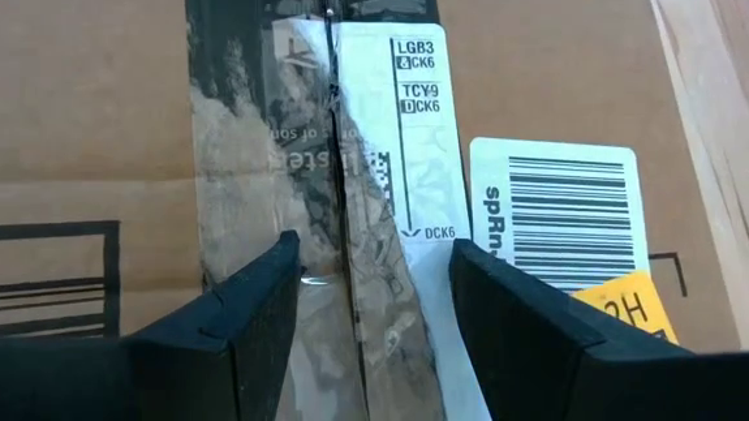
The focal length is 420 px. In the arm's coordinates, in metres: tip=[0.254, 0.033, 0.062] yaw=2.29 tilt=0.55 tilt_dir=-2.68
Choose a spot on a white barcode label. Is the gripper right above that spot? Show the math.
White barcode label: at (556, 197)
Going straight down, the gripper lands at: (374, 264)
Offset right in the image ≈ 0.050 m
Offset up in the image ≈ 0.019 m
Image right, in the arm's axes = (cos(yaw), sin(yaw)) = (cos(2.29), sin(2.29)) = (-0.659, 0.752)
Image up, in the arm's axes = (-sin(yaw), cos(yaw)) = (-0.752, -0.659)
Move = offset right · image right + offset up · image up = 0.050 · (-0.659, 0.752) + 0.019 · (-0.752, -0.659) = (-0.047, 0.025) m
Goal = tip + move = (0.254, 0.033) + (-0.047, 0.025) = (0.207, 0.058) m
Distance to move = √((-0.047)² + 0.025²) = 0.053 m
Lined up (within 0.02 m)? 0.053 ≥ 0.02, so no
